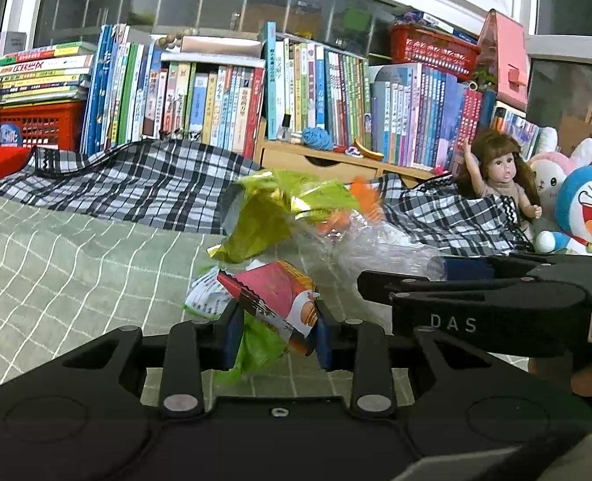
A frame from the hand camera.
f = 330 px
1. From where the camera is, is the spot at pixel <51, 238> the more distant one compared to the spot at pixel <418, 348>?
Yes.
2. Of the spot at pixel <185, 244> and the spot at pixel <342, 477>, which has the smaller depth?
spot at pixel <342, 477>
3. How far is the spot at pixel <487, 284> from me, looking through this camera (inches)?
5.4
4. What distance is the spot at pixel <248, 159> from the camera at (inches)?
23.1
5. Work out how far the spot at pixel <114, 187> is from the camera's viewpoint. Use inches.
18.6
